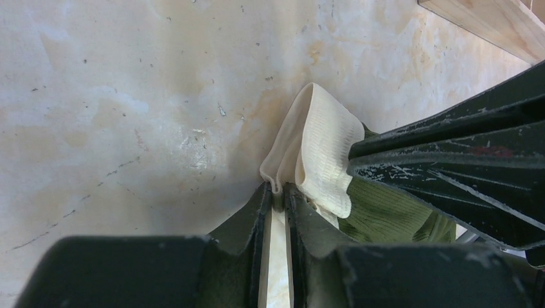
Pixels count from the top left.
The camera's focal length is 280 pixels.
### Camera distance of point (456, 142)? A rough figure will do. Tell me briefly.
From the lens, point (456, 142) is about 10 cm away.

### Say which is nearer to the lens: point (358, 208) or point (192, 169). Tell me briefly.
Of point (358, 208) and point (192, 169), the one in front from the camera's view is point (192, 169).

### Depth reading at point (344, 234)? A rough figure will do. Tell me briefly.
In this image, the depth of point (344, 234) is roughly 8 cm.

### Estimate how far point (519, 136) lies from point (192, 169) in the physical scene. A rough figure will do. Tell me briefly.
As the crow flies, point (192, 169) to point (519, 136) is 12 cm.

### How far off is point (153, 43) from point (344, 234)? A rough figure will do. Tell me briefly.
A string stretched from point (344, 234) to point (153, 43) would measure 10 cm.

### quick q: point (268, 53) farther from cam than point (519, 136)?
yes

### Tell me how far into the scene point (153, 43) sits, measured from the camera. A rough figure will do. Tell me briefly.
The estimated depth of point (153, 43) from the camera is 11 cm.

